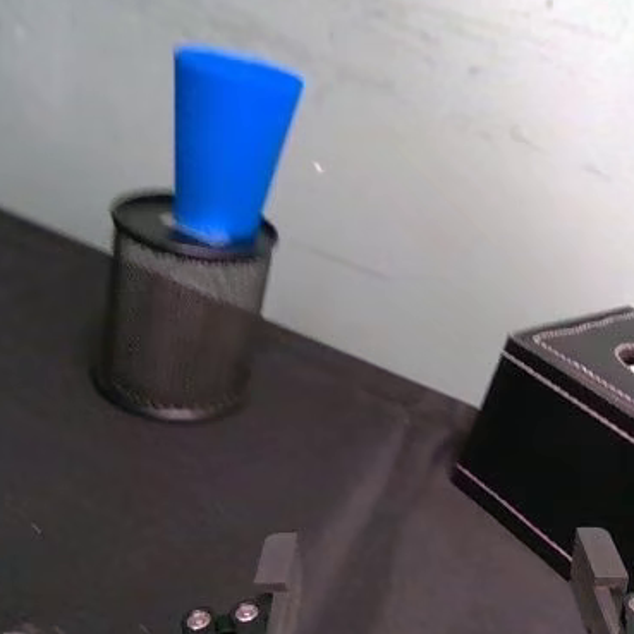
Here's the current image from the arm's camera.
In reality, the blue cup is 49 millimeters wide.
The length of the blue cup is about 97 millimeters.
